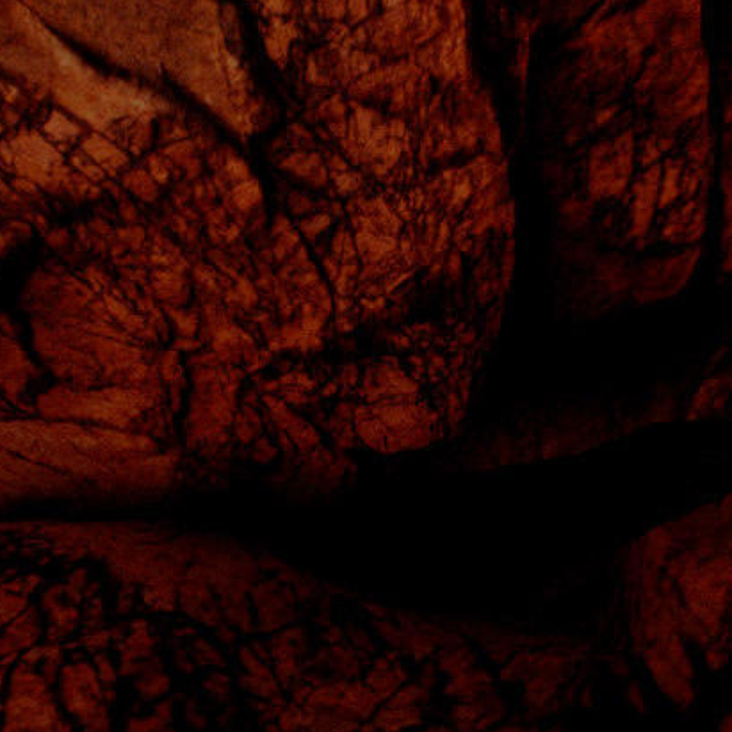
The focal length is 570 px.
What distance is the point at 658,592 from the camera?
4671mm

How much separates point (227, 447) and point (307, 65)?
4833 mm

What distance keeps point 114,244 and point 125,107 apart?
1.39 meters

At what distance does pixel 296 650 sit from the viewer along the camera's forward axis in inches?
233

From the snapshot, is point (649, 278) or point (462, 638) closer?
point (462, 638)

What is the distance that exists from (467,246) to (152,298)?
3567mm

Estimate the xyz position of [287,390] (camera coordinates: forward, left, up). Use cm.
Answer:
(738, 100, -33)

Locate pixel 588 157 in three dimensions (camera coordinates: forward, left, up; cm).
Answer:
(612, -241, 224)

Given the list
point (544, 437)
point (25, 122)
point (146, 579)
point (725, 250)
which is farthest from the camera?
point (544, 437)

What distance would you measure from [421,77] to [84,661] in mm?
6297

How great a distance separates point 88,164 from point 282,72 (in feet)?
7.06

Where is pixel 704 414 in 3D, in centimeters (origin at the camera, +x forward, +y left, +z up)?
(657, -400, -57)

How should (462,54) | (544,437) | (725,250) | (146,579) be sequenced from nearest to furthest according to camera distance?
(462,54) < (146,579) < (725,250) < (544,437)

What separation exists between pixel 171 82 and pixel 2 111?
1653 millimetres

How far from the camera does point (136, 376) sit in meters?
7.27

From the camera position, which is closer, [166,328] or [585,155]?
[585,155]

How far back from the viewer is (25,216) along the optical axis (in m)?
6.21

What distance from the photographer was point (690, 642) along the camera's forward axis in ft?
13.8

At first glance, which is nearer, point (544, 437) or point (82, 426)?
point (82, 426)

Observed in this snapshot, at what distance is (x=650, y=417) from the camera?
7.01 m

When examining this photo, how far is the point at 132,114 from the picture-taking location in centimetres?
579

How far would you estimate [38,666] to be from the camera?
17.6 ft

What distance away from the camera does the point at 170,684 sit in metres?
5.38
